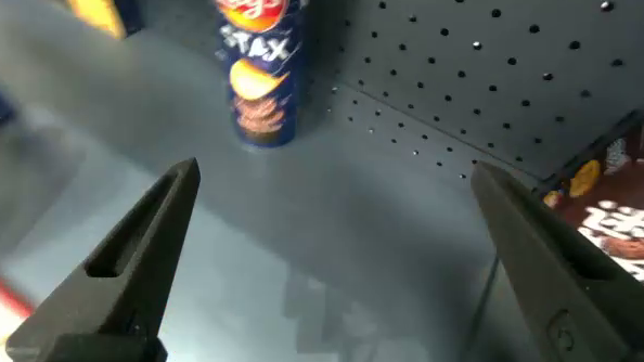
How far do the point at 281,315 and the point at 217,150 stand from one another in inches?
7.04

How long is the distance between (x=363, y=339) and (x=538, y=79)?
244mm

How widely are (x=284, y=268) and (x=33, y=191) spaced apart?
24.3 centimetres

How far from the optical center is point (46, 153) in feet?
1.128

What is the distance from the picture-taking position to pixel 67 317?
64 mm

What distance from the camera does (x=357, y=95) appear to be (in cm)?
37.1

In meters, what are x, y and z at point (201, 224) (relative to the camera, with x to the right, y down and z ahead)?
(-0.109, 0.040, 0.318)

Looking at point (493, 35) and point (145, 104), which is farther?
point (145, 104)

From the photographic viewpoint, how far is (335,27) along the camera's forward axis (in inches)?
12.90

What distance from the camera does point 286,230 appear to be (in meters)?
0.325

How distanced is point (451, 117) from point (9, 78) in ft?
1.579

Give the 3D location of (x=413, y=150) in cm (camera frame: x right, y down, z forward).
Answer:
(9.7, -3.2, 38.1)

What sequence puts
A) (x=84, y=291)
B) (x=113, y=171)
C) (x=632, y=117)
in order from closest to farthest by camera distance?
(x=84, y=291), (x=632, y=117), (x=113, y=171)

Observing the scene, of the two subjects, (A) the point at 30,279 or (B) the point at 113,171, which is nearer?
(A) the point at 30,279

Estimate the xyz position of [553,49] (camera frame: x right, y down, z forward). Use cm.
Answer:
(16.5, -9.4, 25.8)

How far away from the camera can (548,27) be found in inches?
9.84

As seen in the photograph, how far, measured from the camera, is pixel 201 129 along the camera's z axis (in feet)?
1.242

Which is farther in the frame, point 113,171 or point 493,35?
point 113,171

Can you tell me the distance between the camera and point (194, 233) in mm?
313

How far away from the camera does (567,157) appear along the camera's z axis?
310mm

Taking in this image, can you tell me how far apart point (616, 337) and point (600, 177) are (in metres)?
0.254

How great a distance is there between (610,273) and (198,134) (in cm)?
36.0

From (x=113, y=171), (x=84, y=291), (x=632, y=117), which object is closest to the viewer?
(x=84, y=291)
